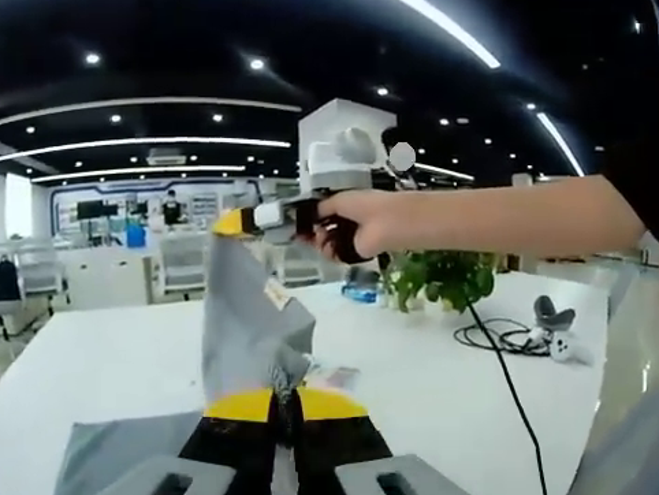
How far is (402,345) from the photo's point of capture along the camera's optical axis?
2.289 feet

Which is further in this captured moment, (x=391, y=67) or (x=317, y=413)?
(x=391, y=67)

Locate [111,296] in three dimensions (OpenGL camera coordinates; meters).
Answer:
(-1.967, -0.433, -2.066)

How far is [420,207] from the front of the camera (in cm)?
24.0

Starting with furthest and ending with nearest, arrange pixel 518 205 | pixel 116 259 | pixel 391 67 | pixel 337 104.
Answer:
pixel 337 104
pixel 391 67
pixel 116 259
pixel 518 205

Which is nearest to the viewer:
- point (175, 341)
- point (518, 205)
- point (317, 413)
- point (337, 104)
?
point (317, 413)

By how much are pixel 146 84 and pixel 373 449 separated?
158.55 inches

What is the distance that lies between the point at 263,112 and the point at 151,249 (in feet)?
9.378

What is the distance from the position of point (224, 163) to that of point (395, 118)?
142.04 inches

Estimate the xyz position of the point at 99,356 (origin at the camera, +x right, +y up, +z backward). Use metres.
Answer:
(-0.552, -0.264, -0.502)

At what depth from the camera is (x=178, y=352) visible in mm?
602

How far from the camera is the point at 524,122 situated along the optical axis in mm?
3804

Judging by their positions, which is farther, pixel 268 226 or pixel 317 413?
pixel 268 226

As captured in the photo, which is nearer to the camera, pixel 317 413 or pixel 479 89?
pixel 317 413

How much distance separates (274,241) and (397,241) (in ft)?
0.422

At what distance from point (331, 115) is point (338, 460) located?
152.51 inches

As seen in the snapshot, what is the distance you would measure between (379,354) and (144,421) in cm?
52.2

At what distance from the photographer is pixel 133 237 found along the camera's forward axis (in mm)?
2833

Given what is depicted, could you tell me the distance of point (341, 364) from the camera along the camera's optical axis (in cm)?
60.5

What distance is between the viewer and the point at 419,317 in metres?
0.894

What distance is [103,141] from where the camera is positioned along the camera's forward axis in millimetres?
3687

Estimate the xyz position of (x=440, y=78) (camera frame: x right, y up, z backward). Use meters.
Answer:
(1.499, 2.174, -3.103)

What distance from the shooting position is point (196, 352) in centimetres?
61.2
